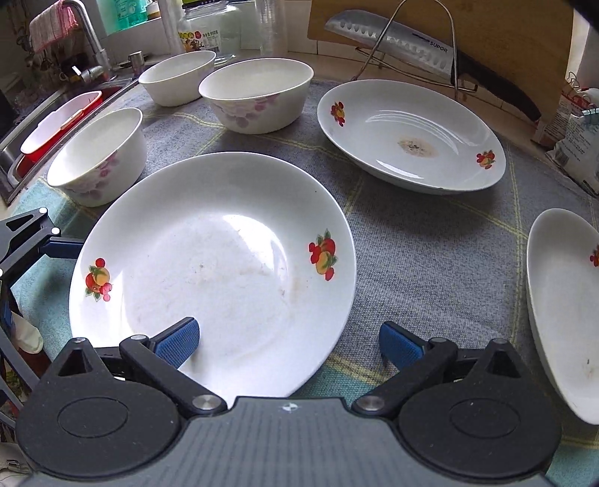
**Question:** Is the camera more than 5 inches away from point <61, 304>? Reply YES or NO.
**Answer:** YES

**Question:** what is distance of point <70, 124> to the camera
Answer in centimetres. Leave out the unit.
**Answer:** 34.4

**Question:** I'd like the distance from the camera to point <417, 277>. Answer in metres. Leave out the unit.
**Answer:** 0.167

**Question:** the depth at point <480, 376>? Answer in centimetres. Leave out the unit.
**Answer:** 5.7

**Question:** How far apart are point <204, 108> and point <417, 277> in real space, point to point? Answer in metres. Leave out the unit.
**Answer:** 0.297

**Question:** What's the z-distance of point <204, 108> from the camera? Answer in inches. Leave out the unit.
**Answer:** 11.5

